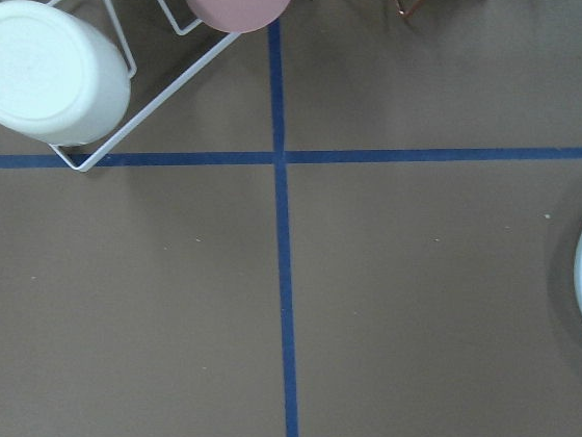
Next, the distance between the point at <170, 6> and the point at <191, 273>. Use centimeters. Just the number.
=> 21.6
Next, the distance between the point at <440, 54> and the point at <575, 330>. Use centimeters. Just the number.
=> 23.8
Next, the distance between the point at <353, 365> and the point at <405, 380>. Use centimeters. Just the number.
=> 4.2
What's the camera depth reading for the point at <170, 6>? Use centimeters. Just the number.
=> 39.3
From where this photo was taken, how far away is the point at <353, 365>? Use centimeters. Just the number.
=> 38.0
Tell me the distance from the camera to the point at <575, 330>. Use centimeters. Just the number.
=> 37.5
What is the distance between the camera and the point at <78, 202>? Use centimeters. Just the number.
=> 39.2
